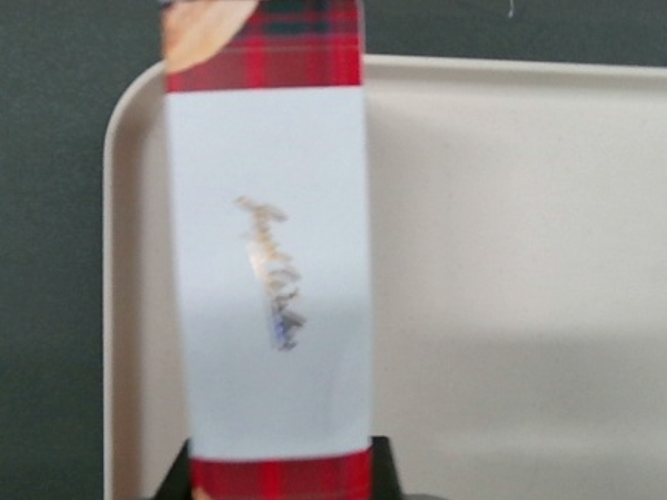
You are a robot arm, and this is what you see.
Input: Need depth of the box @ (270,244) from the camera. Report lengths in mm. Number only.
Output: 118
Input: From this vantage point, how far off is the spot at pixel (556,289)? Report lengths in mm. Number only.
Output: 205
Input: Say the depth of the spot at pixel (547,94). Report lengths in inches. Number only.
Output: 8.0
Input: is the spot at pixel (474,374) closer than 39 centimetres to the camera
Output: Yes.
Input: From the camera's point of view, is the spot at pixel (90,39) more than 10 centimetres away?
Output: Yes.
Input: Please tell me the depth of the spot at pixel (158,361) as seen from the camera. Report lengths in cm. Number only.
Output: 19.4
